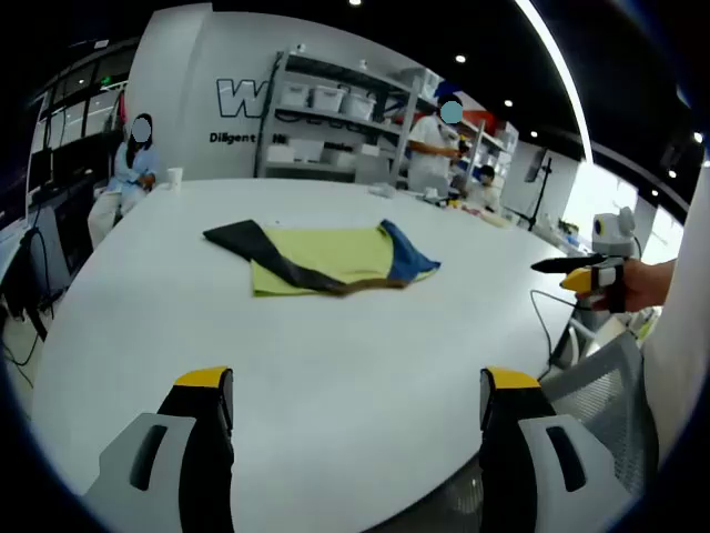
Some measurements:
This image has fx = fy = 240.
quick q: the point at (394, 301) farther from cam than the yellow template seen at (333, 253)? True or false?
false
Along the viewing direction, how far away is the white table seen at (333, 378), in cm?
about 22.9 centimeters
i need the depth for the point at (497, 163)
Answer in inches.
about 151.6 inches
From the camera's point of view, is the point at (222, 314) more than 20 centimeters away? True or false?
true
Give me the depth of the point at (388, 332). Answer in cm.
about 30.9 centimeters
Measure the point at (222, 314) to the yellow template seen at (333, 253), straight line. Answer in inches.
about 9.9 inches
